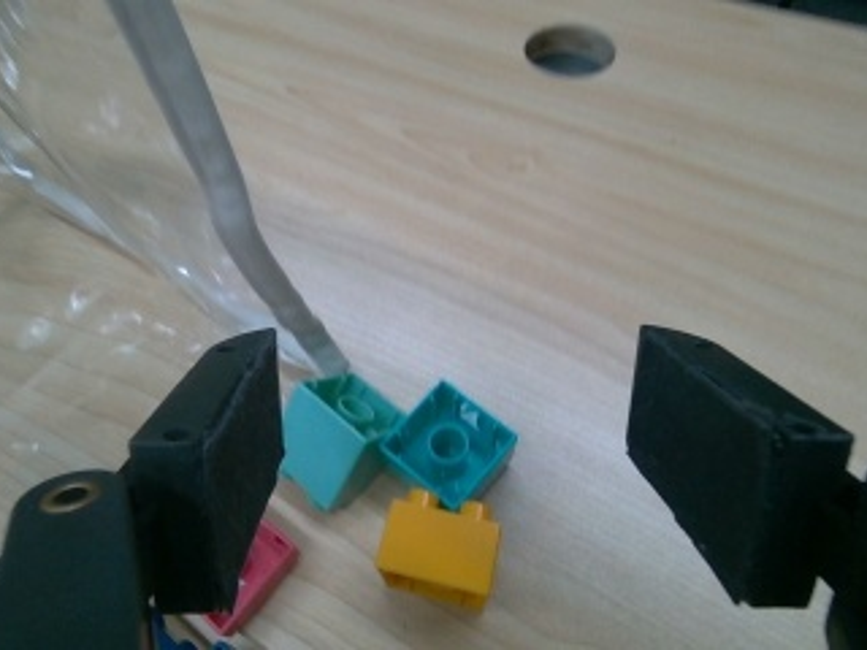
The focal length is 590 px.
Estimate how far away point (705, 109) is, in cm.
29.0
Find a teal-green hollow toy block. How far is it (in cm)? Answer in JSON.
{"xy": [340, 418], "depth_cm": 18.2}
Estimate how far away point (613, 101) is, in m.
0.297
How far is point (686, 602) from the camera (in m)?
0.176
